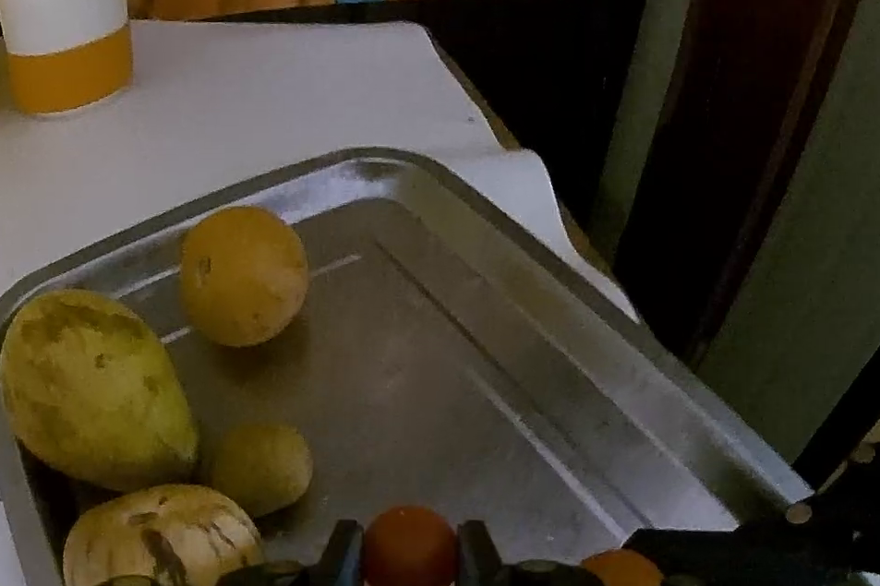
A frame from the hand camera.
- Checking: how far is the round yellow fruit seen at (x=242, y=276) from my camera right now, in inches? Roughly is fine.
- It's about 8 in away.
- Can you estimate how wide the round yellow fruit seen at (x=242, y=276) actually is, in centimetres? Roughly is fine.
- My estimate is 4 cm.
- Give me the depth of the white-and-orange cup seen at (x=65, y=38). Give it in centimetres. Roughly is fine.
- Close to 31 cm.
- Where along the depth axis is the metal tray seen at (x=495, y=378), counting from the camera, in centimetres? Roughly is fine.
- 23 cm, roughly.
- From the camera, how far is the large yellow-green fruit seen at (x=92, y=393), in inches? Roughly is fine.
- Depth: 7 in.
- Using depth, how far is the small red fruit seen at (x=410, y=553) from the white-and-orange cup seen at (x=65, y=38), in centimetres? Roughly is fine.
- About 34 cm.
